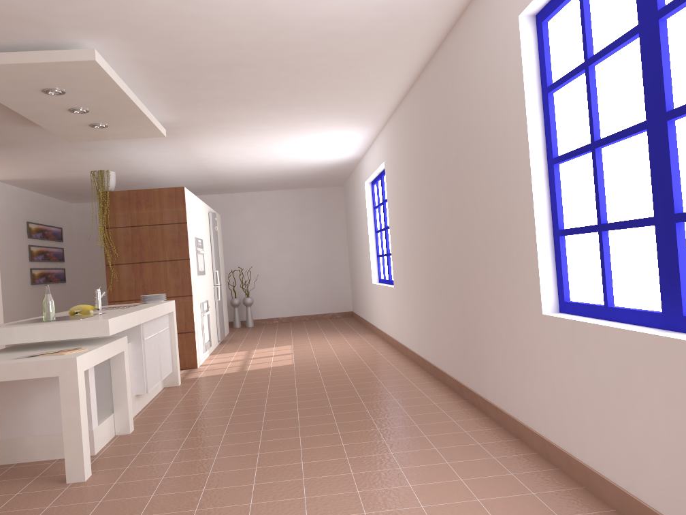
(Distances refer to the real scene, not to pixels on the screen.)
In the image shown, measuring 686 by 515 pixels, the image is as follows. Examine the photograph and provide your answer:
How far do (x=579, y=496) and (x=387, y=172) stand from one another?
467 cm

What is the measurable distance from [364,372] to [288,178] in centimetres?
515

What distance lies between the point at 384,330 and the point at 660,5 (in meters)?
6.10

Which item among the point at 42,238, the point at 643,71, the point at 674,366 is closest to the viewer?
the point at 674,366

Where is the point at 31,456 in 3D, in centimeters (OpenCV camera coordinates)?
(-183, 117, 356)

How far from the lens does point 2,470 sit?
11.3 ft

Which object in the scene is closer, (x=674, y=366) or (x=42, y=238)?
(x=674, y=366)

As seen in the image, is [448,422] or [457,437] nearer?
[457,437]

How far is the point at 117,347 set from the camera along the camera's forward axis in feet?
12.7

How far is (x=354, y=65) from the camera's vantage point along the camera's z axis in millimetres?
4517

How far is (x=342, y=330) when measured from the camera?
367 inches

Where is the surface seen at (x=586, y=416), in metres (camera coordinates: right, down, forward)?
(1.02, 0.66, 2.51)

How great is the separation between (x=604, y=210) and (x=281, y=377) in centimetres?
384

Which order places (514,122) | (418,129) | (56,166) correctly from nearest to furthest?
(514,122)
(418,129)
(56,166)

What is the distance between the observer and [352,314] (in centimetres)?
1143

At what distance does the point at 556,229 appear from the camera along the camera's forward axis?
2.86m

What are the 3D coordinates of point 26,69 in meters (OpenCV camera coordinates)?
(-1.94, -1.15, 3.70)

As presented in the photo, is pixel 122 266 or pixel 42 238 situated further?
pixel 42 238

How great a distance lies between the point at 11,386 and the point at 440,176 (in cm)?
315

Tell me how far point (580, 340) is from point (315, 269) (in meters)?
9.09

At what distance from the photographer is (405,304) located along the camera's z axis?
20.5 feet

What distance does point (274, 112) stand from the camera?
18.8 ft

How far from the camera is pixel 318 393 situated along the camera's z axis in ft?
15.9
